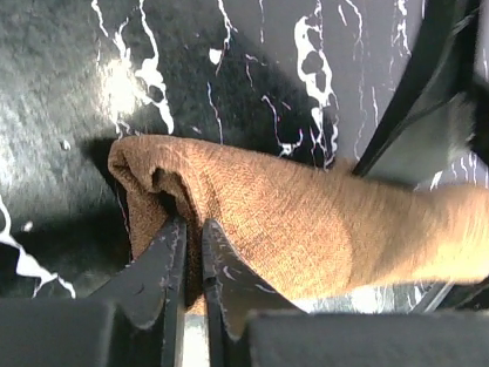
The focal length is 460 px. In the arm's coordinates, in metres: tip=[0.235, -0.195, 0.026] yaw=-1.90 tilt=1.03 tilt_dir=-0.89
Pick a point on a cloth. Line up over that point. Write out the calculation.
Cloth: pixel (323, 233)
Where the gripper would land: (197, 230)
Error right in the image ≈ 0.049 m
Error up in the image ≈ -0.005 m
Image right, in the arm's axes = (cos(yaw), sin(yaw)) = (cos(-1.90), sin(-1.90)) = (-0.323, -0.946)
Image up, in the arm's axes = (-sin(yaw), cos(yaw)) = (0.946, -0.323)
Move = error right * image right + error up * image up = 0.049 * (-0.323, -0.946) + (-0.005) * (0.946, -0.323) = (-0.021, -0.045) m
Target = tip + move = (0.235, -0.195) + (-0.021, -0.045) = (0.214, -0.240) m
Distance to move = sqrt((-0.021)^2 + (-0.045)^2) = 0.050 m
Lined up to begin with (within 0.02 m)? 0.050 >= 0.02, so no
